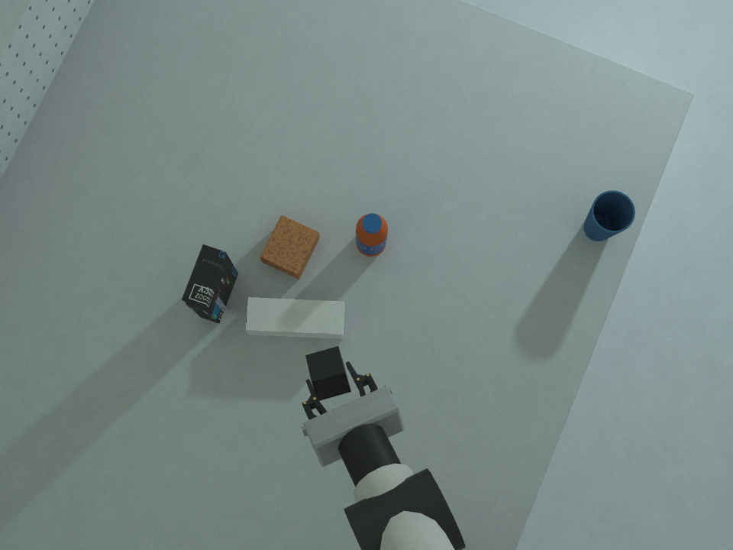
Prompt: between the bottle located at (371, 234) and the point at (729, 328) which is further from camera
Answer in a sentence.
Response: The point at (729, 328), it's more distant.

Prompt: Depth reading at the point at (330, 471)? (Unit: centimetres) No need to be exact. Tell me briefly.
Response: Around 163 cm.

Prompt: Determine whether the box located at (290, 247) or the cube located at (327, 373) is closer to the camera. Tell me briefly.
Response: The cube, I think.

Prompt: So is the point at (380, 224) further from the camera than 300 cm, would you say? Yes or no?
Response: No

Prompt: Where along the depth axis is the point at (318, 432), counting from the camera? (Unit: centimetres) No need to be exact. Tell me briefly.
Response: 135 cm or so.

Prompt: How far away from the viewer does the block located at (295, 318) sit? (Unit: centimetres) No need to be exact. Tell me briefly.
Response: 162 cm.

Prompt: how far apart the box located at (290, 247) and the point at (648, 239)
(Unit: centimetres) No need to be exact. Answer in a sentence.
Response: My estimate is 127 cm.

